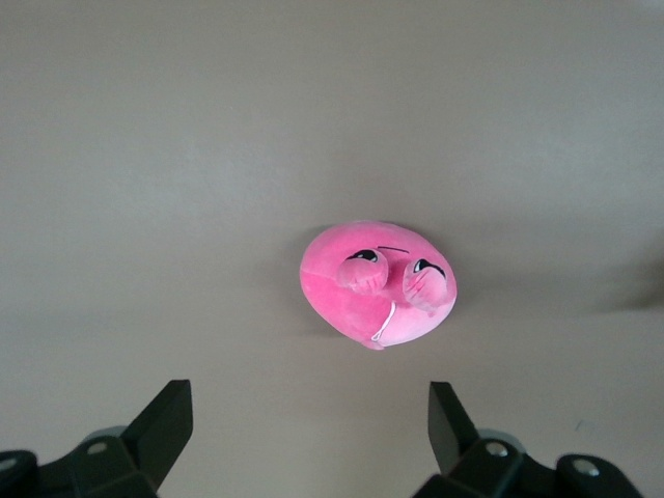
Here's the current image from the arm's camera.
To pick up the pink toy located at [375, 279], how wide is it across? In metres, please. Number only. 0.170
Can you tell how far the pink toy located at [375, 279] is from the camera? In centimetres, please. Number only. 38.1
